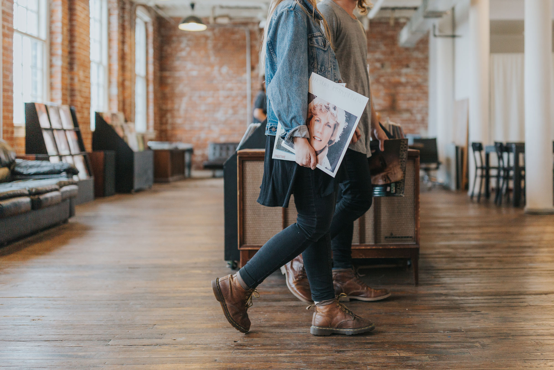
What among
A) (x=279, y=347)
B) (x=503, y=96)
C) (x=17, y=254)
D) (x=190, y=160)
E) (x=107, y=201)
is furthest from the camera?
(x=190, y=160)

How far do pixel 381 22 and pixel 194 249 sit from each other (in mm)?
10280

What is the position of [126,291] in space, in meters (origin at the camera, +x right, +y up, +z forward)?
(-0.79, -0.56, 2.44)

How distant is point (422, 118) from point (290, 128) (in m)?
11.3

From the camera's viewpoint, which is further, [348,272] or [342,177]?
[348,272]

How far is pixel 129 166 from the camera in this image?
7.45 meters

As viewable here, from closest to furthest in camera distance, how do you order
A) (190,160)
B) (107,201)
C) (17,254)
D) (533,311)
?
1. (533,311)
2. (17,254)
3. (107,201)
4. (190,160)

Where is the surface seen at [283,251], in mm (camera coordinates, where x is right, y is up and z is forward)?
(24, -242, 1696)

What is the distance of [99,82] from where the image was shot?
8.77 metres

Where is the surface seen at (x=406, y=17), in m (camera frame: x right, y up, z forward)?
(3.32, 4.31, 11.91)

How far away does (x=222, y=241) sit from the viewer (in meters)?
3.78

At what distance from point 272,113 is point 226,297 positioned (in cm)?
72

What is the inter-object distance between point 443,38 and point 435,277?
314 inches

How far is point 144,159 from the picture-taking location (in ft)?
26.3

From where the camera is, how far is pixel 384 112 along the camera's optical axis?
12.1 meters

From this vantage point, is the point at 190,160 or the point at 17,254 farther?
the point at 190,160

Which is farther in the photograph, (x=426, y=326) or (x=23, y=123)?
(x=23, y=123)

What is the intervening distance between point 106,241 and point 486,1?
21.1ft

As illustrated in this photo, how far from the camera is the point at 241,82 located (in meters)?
12.2

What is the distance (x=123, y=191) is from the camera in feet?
24.5

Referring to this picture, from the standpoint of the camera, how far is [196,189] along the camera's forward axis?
825 cm

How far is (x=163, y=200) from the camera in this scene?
654cm

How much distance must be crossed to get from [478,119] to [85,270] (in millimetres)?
6275
